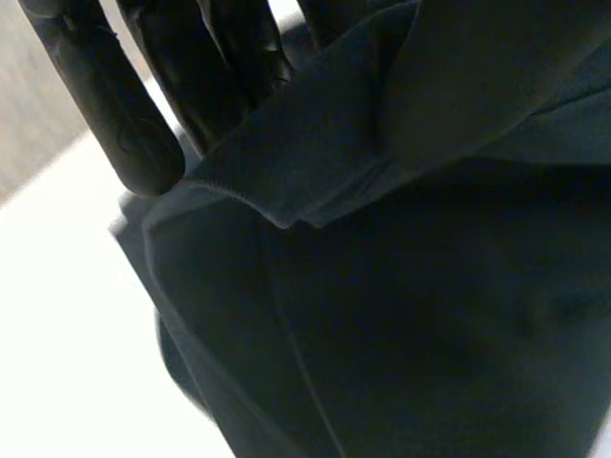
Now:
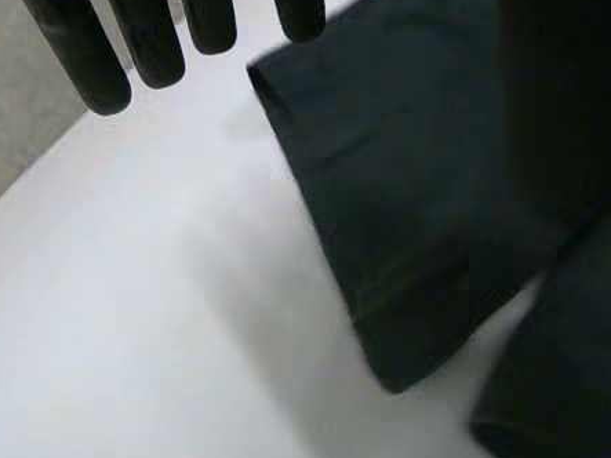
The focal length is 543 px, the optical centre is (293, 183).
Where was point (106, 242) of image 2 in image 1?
[72, 262]
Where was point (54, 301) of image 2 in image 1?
[17, 316]
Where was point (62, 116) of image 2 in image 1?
[48, 150]
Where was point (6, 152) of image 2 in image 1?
out of view
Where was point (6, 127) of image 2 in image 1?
out of view
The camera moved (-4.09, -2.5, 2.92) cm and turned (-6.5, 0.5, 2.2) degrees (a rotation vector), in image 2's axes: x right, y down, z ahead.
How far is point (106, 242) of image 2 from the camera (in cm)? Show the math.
Same point in image 1: (72, 262)
Lens distortion: small
Without the rotation = (72, 262) rotated by (6.5, -0.5, -2.2) degrees = (71, 208)
Disparity in x = 71 − 106 = -35 px
Pixels from centre = 71 − 293 = -222 px
Depth = (focal length × move right − pixels from centre × move ahead) ÷ disparity = (543 × (-4.09) − (-222) × 2.92) ÷ (-35) = (-2220.87 − (-648.24)) ÷ (-35) = -1572.63 ÷ (-35) = 44.9 cm
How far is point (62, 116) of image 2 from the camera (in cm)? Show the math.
Same point in image 1: (48, 150)
Lens distortion: small
Without the rotation = (48, 150) rotated by (6.5, -0.5, -2.2) degrees = (37, 97)
Disparity in x = 37 − 62 = -25 px
Pixels from centre = 37 − 293 = -256 px
Depth = (focal length × move right − pixels from centre × move ahead) ÷ disparity = (543 × (-4.09) − (-256) × 2.92) ÷ (-25) = (-2220.87 − (-747.52)) ÷ (-25) = -1473.35 ÷ (-25) = 58.9 cm
